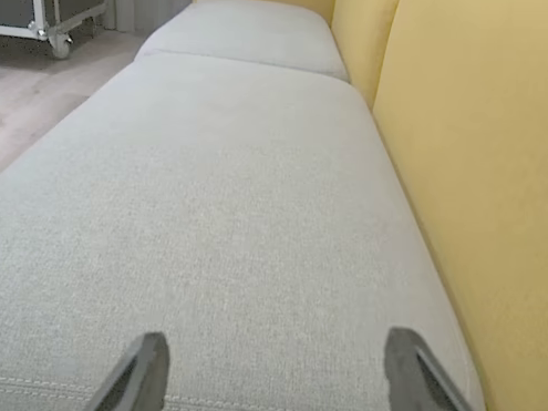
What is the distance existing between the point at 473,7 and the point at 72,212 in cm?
60.2

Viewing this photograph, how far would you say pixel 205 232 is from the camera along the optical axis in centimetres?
56.7

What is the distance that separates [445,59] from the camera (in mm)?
858

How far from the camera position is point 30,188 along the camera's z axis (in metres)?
0.61

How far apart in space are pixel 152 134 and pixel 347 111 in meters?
0.44

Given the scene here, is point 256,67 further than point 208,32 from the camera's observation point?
No

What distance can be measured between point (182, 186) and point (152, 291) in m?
0.21

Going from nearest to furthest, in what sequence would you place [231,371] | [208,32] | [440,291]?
[231,371] → [440,291] → [208,32]

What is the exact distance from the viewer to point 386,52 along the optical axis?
1303 mm

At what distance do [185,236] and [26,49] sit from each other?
2426 millimetres

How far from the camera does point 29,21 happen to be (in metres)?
2.24

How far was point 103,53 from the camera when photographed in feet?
8.99

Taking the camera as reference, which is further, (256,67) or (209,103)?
(256,67)

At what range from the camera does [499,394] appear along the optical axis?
468 millimetres

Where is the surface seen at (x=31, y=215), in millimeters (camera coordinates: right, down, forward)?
(-247, 10, 559)

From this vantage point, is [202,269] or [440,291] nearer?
[202,269]

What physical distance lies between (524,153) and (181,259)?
34.3 centimetres

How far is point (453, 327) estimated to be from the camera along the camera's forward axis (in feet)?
1.70

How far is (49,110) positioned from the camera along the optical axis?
1.94 metres

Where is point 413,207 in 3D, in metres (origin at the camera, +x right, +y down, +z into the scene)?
(0.209, 0.005, 0.836)

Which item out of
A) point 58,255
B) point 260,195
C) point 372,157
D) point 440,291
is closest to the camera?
point 58,255

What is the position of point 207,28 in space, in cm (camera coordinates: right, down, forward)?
(-19.2, -49.9, 167.5)

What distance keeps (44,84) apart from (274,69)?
50.19 inches
